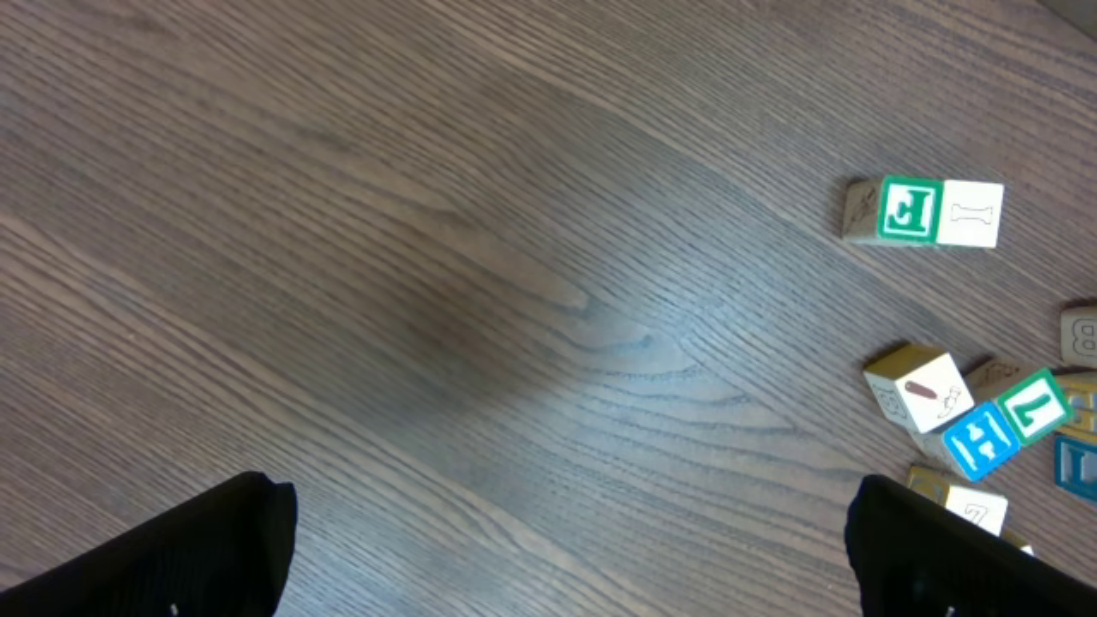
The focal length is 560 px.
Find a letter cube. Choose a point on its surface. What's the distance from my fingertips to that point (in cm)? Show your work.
Where the fingertips would meet: at (545, 507), depth ≈ 9.5 cm
Letter cube: at (916, 383), depth ≈ 27.0 cm
Forward = object depth − fingertip depth = 27.0 − 9.5 = 17.5 cm
Right of the fingertips ≈ 17.9 cm
Down from the fingertips ≈ 0.2 cm
Distance = √(forward² + right² + down²) = √(17.5² + 17.9² + 0.2²) = 25.0 cm
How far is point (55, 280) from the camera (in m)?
0.29
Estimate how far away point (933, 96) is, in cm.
29.4
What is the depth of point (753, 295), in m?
0.30
